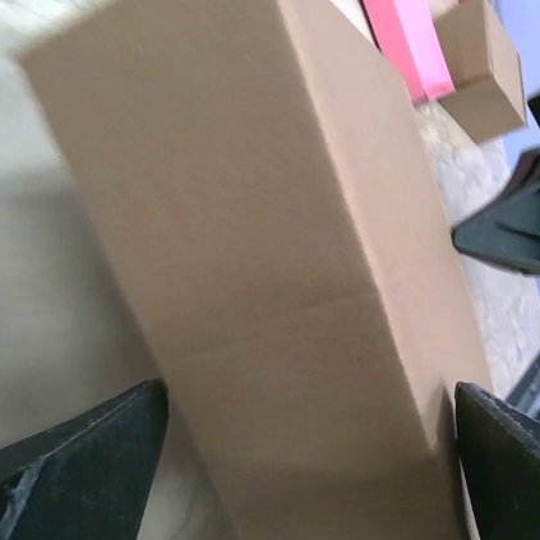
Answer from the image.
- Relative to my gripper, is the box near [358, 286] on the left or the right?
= right
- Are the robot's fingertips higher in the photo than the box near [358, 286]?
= no
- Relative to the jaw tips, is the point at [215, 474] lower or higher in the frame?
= lower
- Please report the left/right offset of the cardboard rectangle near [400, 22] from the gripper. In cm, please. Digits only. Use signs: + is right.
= 6.5
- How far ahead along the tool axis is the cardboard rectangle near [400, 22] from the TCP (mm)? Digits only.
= 383
